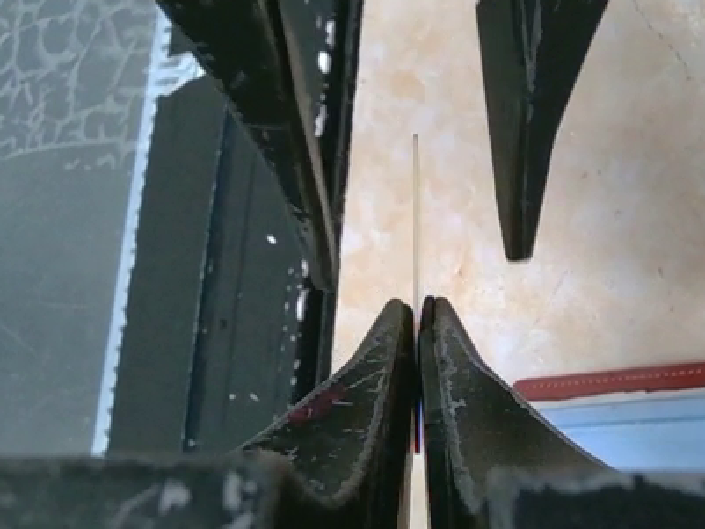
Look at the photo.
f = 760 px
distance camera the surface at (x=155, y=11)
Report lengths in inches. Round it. 18 inches
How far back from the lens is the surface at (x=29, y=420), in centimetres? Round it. 46 centimetres
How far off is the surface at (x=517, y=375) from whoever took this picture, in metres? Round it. 0.31 metres
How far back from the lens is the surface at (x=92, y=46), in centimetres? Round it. 49 centimetres
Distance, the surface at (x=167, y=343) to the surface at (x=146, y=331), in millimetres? 17 millimetres
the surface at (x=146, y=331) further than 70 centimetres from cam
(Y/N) N
